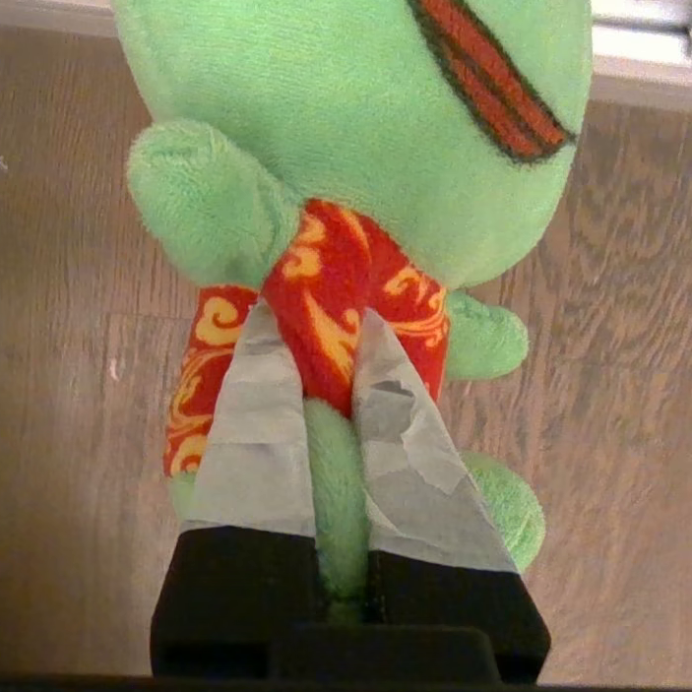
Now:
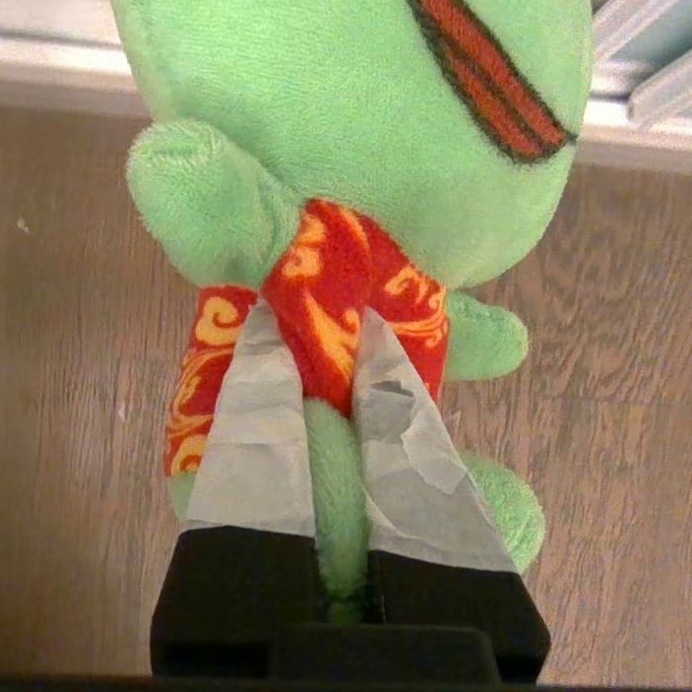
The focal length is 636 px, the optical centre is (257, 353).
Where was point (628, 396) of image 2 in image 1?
[652, 362]
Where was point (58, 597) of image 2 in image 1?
[48, 558]
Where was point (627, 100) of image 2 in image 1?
[687, 34]
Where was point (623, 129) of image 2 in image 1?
[677, 66]
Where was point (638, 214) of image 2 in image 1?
[681, 163]
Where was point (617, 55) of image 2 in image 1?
out of view
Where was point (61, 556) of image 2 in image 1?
[50, 516]
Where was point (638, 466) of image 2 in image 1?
[655, 434]
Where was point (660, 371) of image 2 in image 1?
[687, 336]
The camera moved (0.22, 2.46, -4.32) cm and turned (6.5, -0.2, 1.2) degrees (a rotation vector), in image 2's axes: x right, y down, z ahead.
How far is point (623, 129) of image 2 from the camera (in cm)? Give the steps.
In image 1: (677, 66)
Lens distortion: small
Without the rotation = (677, 66) rotated by (-6.5, 0.2, -1.2) degrees = (657, 140)
Parallax in x = 657 - 623 = 34 px
Pixels from centre = 657 - 257 = 400 px
Depth = (focal length * move right - pixels from centre * move ahead) / parallax = (636 * 0.22 - 400 * (-4.32)) / 34 = (139.92 - (-1728)) / 34 = 1867.92 / 34 = 54.9 cm
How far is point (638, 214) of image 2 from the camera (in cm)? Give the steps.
In image 1: (681, 163)
Lens distortion: small
Without the rotation = (681, 163) rotated by (-6.5, 0.2, -1.2) degrees = (669, 230)
Parallax in x = 669 - 638 = 31 px
Pixels from centre = 669 - 257 = 412 px
Depth = (focal length * move right - pixels from centre * move ahead) / parallax = (636 * 0.22 - 412 * (-4.32)) / 31 = (139.92 - (-1779.84)) / 31 = 1919.76 / 31 = 61.9 cm
